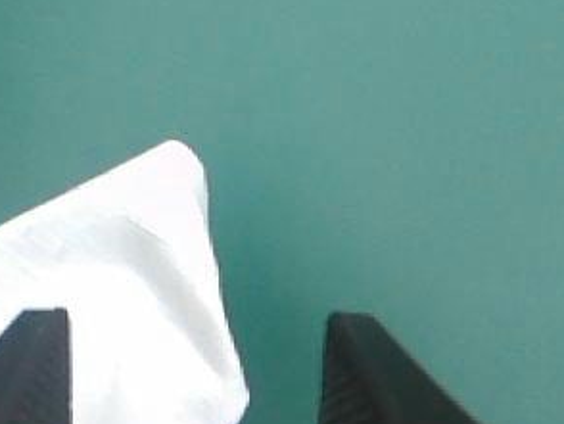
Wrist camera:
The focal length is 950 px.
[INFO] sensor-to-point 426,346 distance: 220 mm.
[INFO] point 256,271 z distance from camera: 216 mm.
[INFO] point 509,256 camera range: 221 mm.
